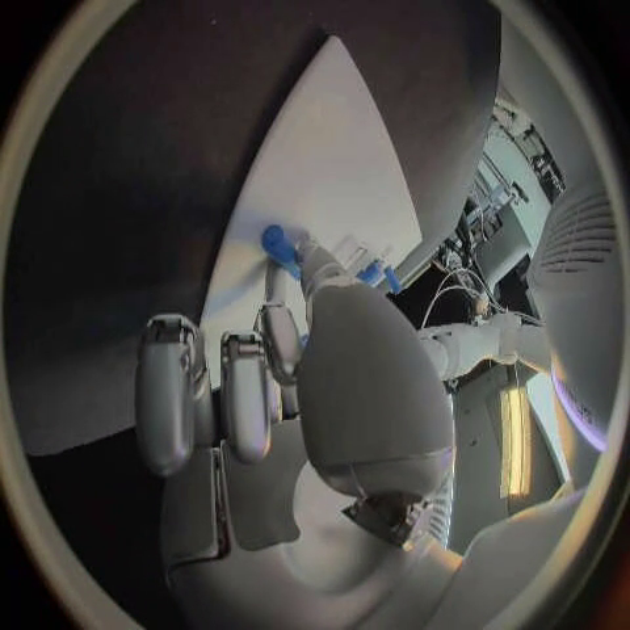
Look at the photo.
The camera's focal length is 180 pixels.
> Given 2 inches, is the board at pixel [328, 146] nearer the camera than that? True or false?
False.
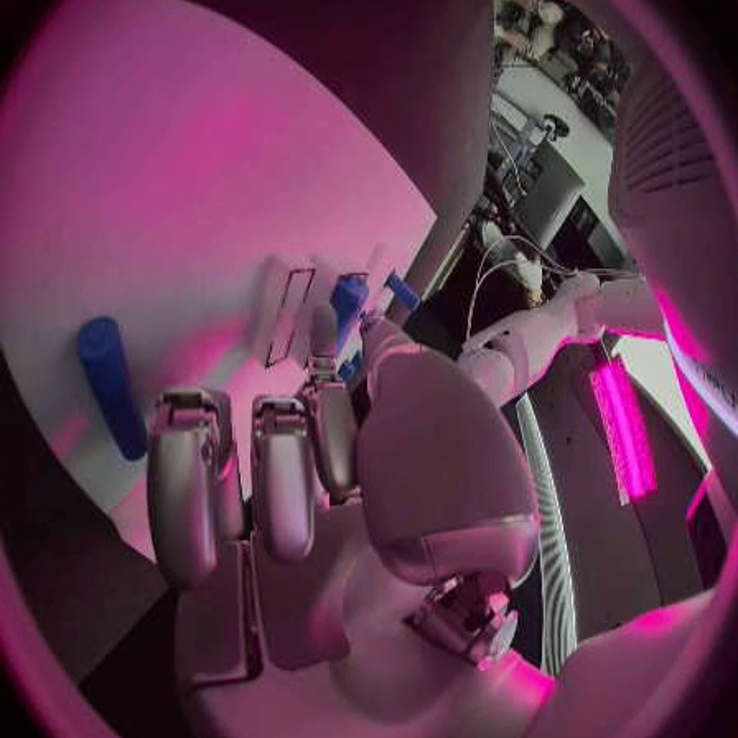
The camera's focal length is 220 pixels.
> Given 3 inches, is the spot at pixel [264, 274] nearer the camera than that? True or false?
False.
